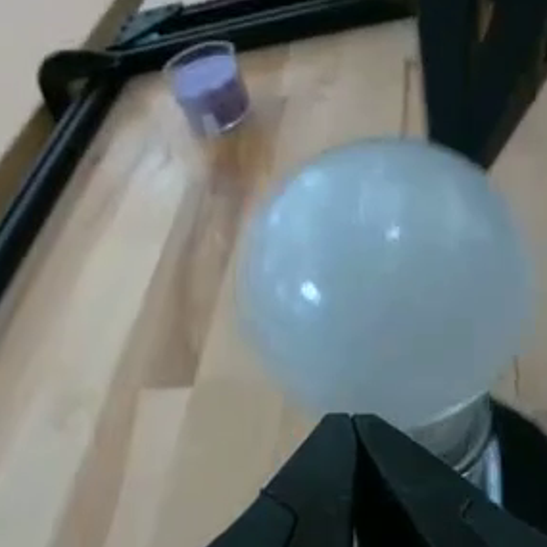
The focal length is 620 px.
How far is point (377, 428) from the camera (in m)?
0.097
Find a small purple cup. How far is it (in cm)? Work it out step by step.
Location: (202, 70)
Edge pixels: (180, 101), (241, 73)
Size in pixels = √((241 - 180)² + (101 - 73)²) = 67 px
Real size ≈ 4.5 cm
Depth = focal length × real size / size in pixels = 620 × 4.5 / 67 = 41.6 cm
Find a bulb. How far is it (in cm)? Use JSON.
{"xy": [380, 286], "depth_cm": 10.9}
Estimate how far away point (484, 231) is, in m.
0.114
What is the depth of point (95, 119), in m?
0.484
